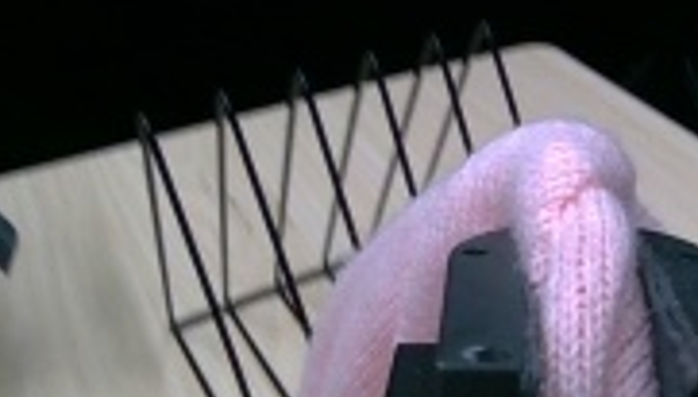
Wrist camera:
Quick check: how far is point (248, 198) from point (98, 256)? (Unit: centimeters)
Around 10.3 cm, point to point.

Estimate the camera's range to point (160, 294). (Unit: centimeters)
The depth is 52.2 cm.

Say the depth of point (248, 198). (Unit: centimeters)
That's 60.0 cm.

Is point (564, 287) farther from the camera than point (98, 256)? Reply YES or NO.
NO

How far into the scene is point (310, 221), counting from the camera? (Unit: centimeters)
57.0 cm.

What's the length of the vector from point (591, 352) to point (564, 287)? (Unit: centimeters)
Estimated: 0.8 cm.

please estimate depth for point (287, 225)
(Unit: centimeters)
Its depth is about 57.0 cm.

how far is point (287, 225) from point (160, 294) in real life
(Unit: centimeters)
The distance is about 9.4 cm.

